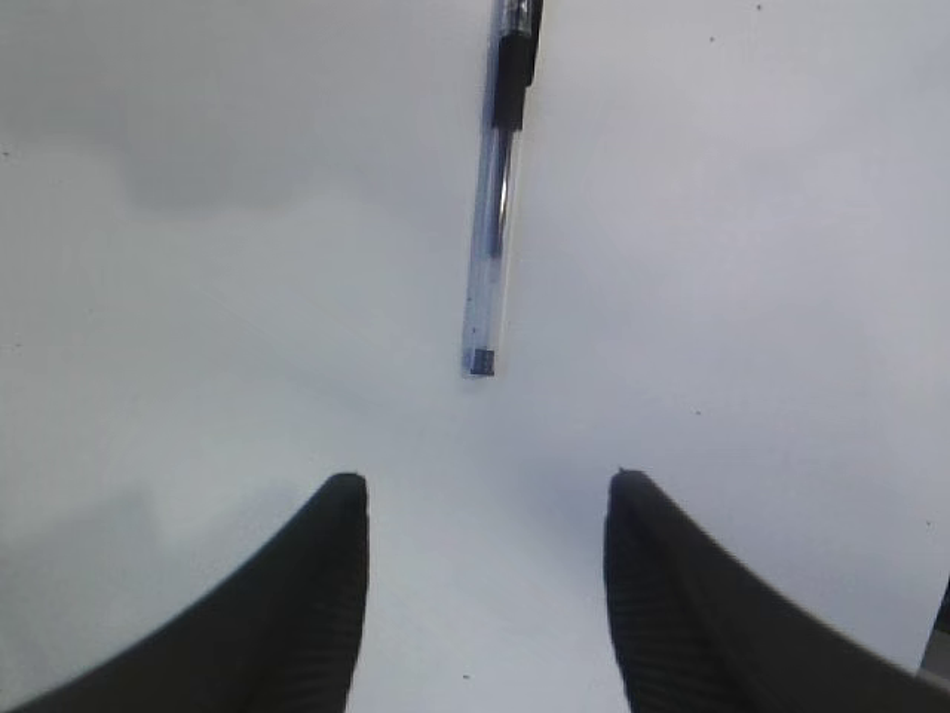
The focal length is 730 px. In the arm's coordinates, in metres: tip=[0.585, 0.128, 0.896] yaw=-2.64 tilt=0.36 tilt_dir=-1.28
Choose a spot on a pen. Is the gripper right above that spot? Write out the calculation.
Pen: pixel (498, 195)
Where the gripper would land: (455, 421)
Gap right in the image ≈ 0.014 m
Gap up in the image ≈ 0.076 m
Image right, in the arm's axes = (cos(yaw), sin(yaw)) = (cos(-2.64), sin(-2.64)) = (-0.877, -0.481)
Image up, in the arm's axes = (-sin(yaw), cos(yaw)) = (0.481, -0.877)
Move = gap right · image right + gap up · image up = 0.014 · (-0.877, -0.481) + 0.076 · (0.481, -0.877) = (0.024, -0.073) m
New position = tip + move = (0.585, 0.128) + (0.024, -0.073) = (0.609, 0.055) m
Distance to move = √(0.024² + (-0.073)²) = 0.077 m
Lined up (within 0.02 m)? 0.077 ≥ 0.02, so no
